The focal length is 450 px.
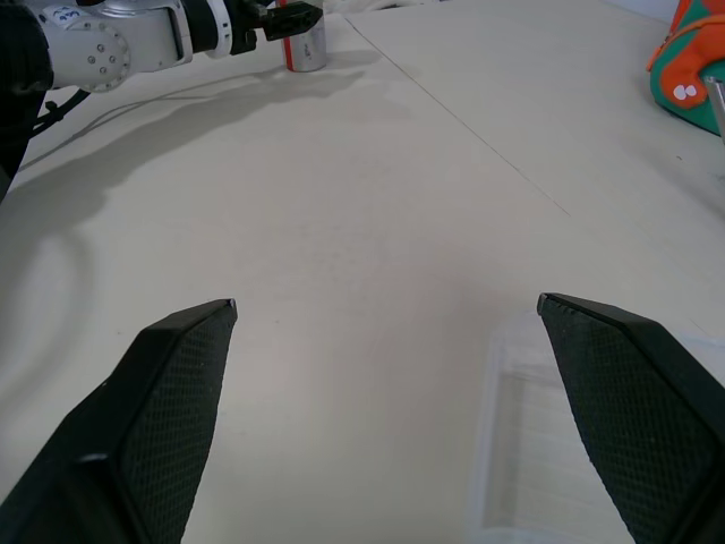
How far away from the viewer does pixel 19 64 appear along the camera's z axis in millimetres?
303

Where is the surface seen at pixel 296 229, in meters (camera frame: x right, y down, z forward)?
(-0.037, -0.024, 0.306)

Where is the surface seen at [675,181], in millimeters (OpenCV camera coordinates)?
(252, -63, 335)

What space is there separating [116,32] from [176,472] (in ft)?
1.245

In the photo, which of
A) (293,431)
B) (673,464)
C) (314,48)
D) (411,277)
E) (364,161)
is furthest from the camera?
(314,48)

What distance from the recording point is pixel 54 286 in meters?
0.279

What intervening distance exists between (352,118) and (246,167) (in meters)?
0.117

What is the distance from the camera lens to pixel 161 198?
0.337 m

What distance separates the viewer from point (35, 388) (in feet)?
0.751

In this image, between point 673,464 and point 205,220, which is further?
point 205,220

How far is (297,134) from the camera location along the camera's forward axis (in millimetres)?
398

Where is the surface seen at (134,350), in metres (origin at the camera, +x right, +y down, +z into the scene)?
(-0.034, 0.014, 0.070)

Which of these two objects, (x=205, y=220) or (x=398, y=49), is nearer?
(x=205, y=220)

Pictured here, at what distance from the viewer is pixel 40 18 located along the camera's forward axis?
12.23 inches

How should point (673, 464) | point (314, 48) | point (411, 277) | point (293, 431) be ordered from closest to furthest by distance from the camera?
point (673, 464) < point (293, 431) < point (411, 277) < point (314, 48)

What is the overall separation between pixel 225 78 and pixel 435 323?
0.394 metres

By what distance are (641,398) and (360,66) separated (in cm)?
50.7

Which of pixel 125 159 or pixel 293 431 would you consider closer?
pixel 293 431

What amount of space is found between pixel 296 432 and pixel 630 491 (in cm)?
15.5

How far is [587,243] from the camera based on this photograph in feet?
0.936

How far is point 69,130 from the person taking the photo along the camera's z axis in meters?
0.423

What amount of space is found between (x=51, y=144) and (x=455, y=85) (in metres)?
0.396

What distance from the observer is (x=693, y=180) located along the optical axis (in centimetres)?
33.6
